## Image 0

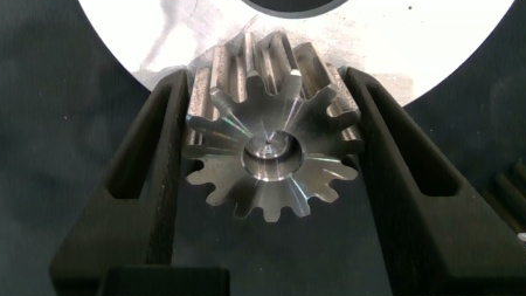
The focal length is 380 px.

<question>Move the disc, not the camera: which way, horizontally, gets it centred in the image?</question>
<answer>left</answer>
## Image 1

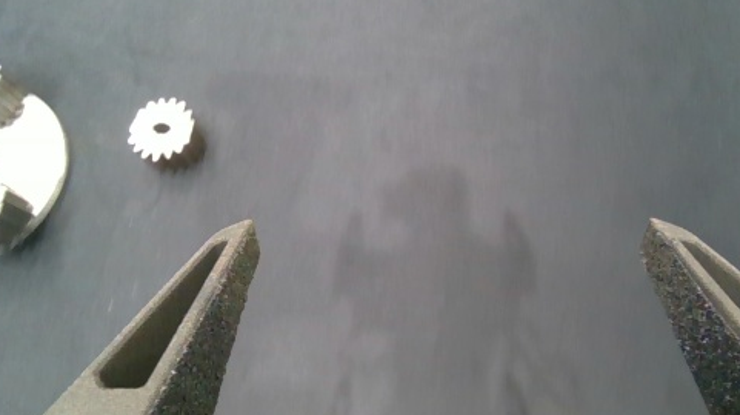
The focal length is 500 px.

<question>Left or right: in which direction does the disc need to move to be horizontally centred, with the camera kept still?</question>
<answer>right</answer>
